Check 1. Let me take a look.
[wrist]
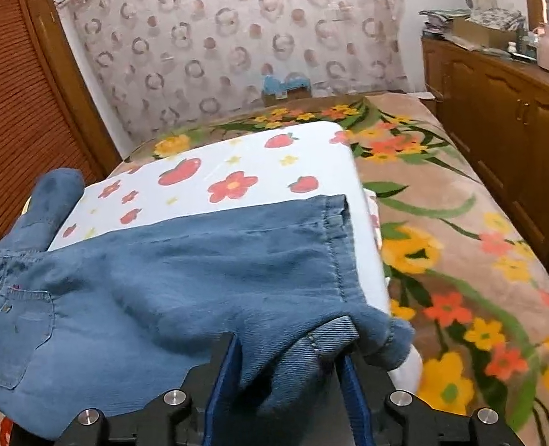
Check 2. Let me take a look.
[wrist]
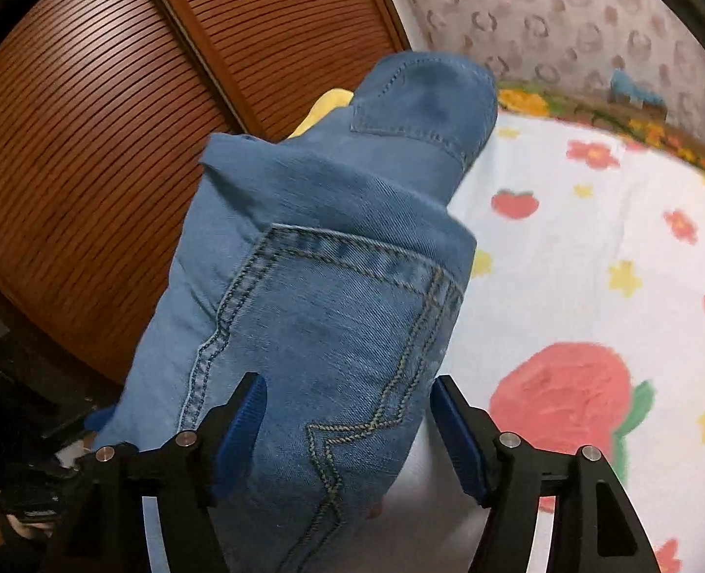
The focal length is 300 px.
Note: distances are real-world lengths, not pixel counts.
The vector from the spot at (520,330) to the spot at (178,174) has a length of 0.7 metres.
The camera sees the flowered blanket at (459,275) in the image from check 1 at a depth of 0.5 metres.
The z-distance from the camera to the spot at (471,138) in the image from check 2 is 0.2 metres.
